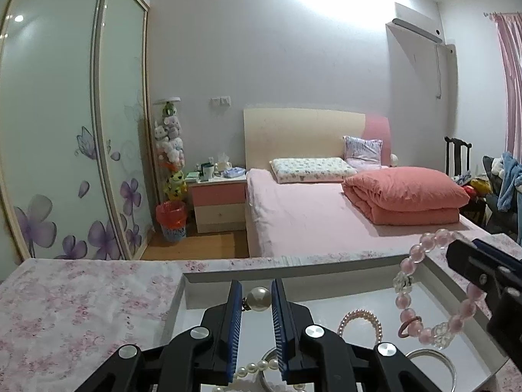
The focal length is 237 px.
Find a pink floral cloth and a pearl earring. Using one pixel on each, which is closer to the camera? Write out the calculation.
Pink floral cloth: pixel (65, 324), depth ≈ 20.4 cm
Pearl earring: pixel (258, 298), depth ≈ 12.1 cm
Compare the depths: 12.1 < 20.4
Closer to the camera: pearl earring
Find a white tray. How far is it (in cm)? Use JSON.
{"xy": [180, 304], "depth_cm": 23.1}
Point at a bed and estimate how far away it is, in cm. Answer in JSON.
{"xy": [315, 216], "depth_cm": 120.0}
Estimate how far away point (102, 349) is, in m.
0.184
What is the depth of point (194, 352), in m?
0.066
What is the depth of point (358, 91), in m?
1.880
